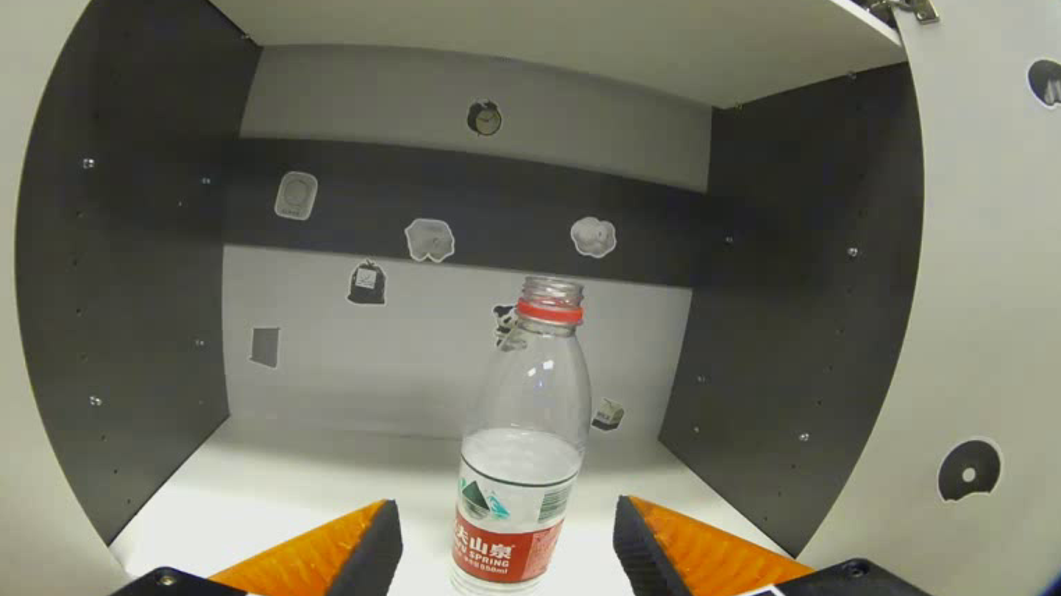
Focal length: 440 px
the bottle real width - 5.7cm
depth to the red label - 19.9cm
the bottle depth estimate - 19.3cm
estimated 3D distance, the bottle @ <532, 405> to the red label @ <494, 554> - 10.2cm
